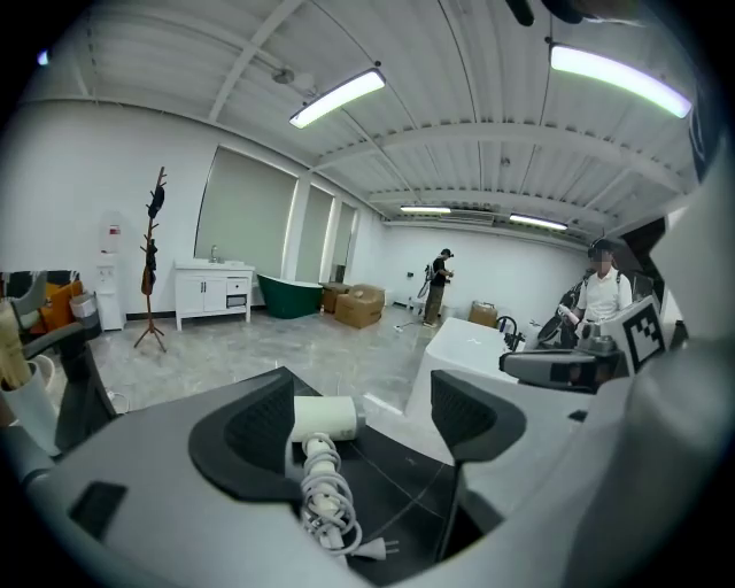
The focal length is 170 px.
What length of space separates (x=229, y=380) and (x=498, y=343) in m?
2.546

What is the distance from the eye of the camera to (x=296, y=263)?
327.6cm

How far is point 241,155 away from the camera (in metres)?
1.885

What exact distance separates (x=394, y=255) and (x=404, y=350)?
3690mm

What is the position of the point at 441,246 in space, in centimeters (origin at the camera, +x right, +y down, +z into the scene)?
(213.1, -128.0, 459.7)

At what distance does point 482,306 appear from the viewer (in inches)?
141.50

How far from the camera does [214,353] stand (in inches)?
53.10

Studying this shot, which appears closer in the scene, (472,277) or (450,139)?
(450,139)

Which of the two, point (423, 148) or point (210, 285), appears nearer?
point (210, 285)

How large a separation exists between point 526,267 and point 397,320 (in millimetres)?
3570

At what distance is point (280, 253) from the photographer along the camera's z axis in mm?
3010

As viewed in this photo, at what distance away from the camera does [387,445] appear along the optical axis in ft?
0.815

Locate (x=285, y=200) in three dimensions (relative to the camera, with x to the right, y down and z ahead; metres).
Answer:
(-1.480, -1.663, 2.774)

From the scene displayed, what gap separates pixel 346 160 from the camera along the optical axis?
2406mm

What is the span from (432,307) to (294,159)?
12.881 feet

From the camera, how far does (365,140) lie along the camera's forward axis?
2097 millimetres

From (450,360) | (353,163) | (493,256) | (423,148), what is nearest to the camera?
(450,360)
